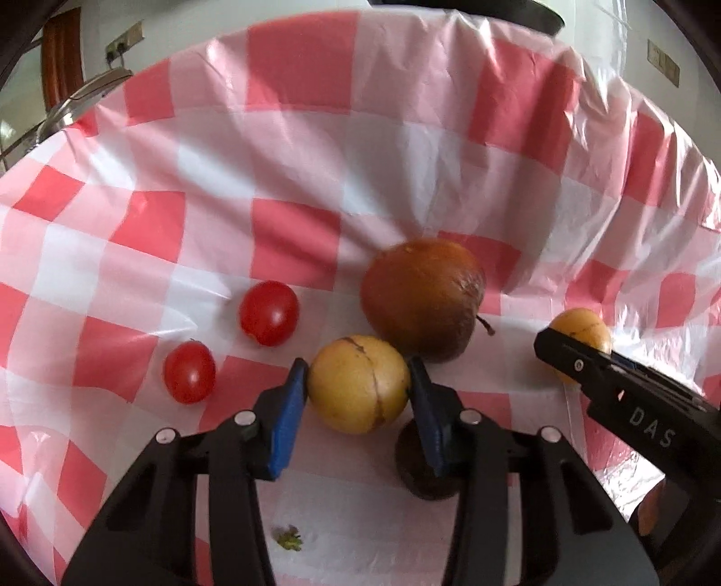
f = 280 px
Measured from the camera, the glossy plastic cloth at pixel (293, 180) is 5.5 inches away.
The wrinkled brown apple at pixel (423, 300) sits 4.5 inches from the camera.
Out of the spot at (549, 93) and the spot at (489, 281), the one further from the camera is the spot at (489, 281).
